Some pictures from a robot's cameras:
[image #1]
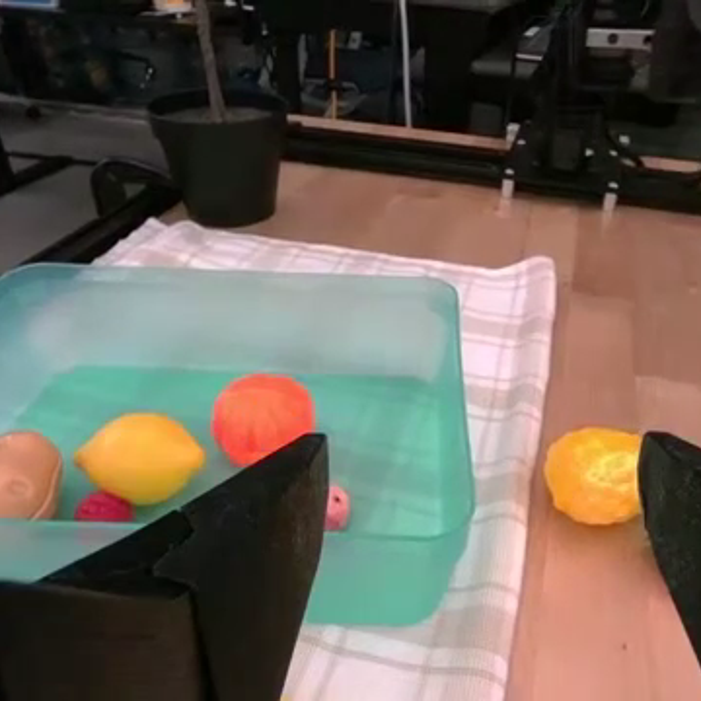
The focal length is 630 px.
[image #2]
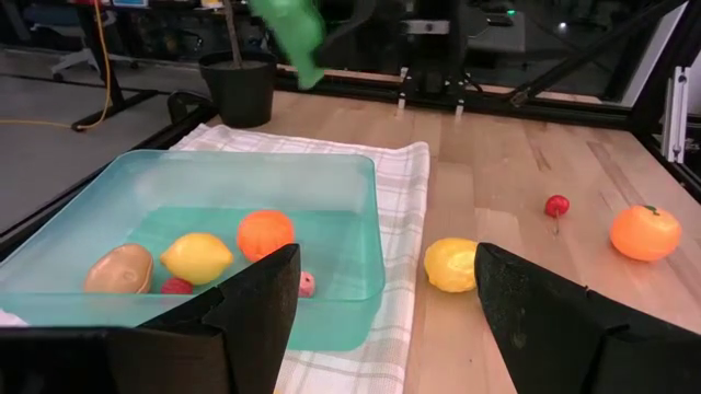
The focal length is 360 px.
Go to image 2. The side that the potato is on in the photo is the left.
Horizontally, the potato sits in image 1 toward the left.
